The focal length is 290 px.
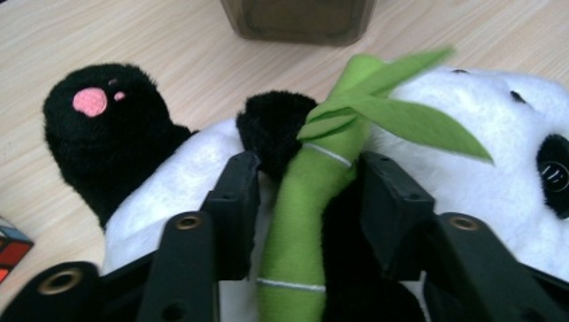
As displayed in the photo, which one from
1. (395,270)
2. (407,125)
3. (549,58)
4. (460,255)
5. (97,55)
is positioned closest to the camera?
(460,255)

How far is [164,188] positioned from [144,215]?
14mm

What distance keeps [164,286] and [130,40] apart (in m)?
0.307

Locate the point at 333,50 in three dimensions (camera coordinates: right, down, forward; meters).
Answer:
(0.043, -0.098, 0.256)

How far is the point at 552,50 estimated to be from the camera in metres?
0.231

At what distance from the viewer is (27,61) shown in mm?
294

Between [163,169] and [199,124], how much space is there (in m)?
0.120

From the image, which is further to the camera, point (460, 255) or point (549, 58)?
point (549, 58)

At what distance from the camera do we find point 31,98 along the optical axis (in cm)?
27.0

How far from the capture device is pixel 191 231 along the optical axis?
0.215 ft

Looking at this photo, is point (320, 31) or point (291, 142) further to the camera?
point (320, 31)

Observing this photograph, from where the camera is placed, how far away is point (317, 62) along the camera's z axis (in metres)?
0.251

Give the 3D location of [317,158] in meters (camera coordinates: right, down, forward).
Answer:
(0.011, -0.001, 0.100)

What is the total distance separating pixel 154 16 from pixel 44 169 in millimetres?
181

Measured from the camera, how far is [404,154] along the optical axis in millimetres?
114

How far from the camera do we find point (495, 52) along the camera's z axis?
0.236 meters

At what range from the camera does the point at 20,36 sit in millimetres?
311

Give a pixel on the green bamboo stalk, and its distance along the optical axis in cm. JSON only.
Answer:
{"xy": [302, 207], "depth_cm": 9.4}
